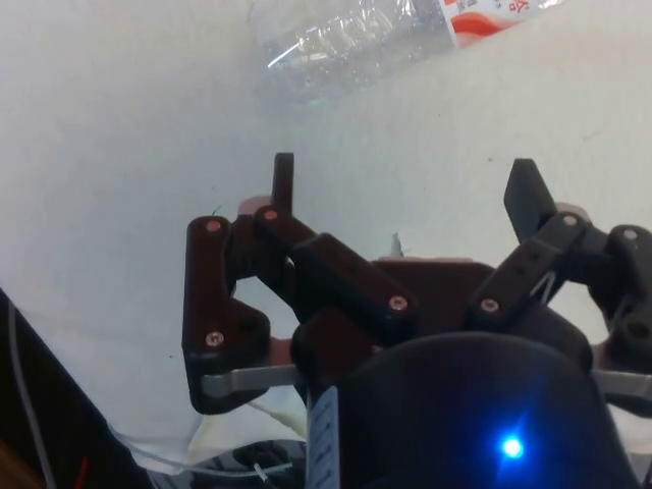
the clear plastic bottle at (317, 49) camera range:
16.5 in.
